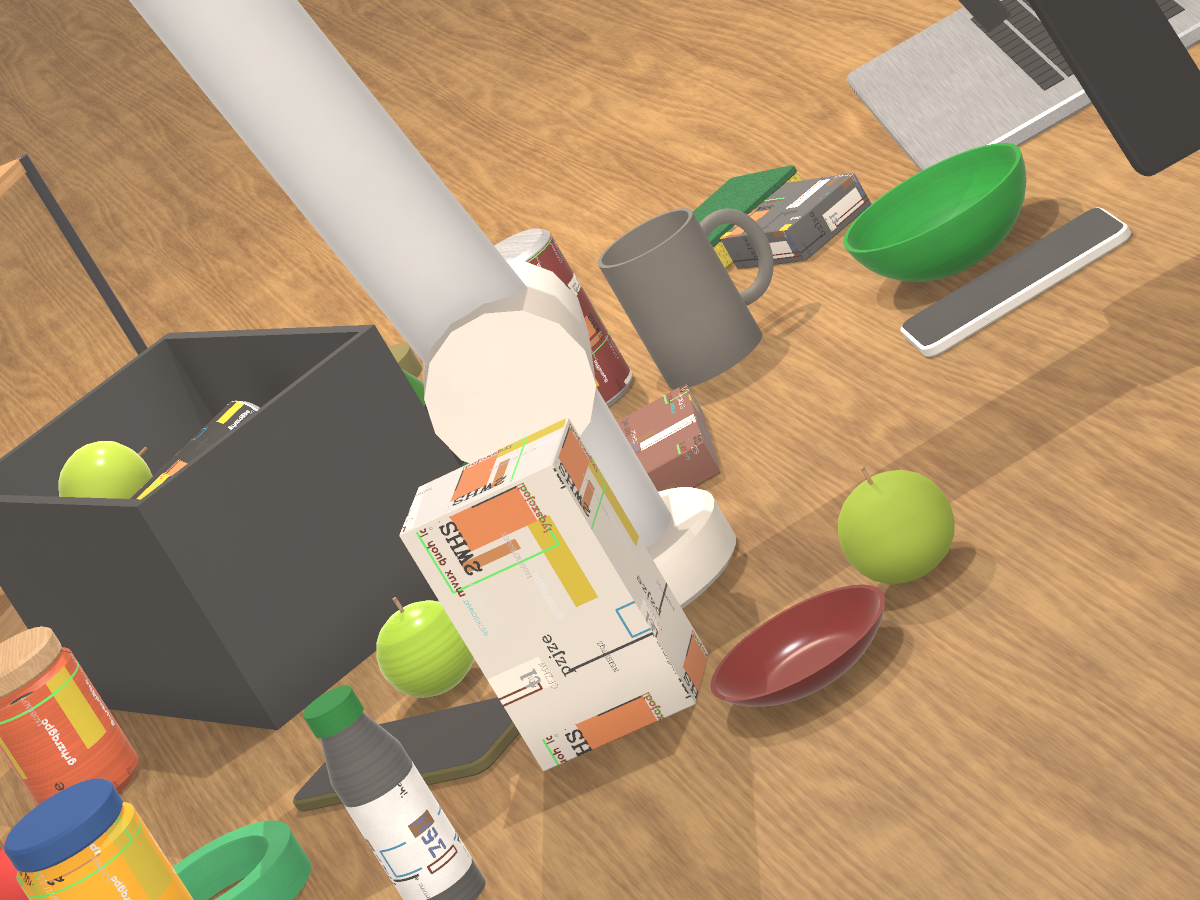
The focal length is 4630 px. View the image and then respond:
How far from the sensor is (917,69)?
11.134ft

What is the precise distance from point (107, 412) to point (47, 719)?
1.010 feet

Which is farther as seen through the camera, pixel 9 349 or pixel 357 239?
pixel 9 349

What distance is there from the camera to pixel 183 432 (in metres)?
3.175

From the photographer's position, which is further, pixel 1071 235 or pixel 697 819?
pixel 1071 235

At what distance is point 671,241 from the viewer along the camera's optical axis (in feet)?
9.921

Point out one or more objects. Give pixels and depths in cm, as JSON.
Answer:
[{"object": "bowl", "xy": [800, 648], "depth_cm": 254.1}, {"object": "bottle", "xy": [391, 802], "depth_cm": 245.5}]

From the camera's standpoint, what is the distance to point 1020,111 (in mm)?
3172

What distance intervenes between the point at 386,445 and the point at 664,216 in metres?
0.282

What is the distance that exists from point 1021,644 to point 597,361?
0.752 metres

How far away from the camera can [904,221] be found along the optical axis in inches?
119.88

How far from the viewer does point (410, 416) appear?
293.3cm

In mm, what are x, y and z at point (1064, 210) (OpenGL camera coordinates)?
(299, 154, -2978)

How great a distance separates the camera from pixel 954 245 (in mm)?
2939

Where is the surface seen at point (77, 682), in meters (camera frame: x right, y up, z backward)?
(-0.330, -0.147, -2.922)

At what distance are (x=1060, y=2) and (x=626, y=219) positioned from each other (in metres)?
0.890

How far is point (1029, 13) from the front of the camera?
336.6 centimetres
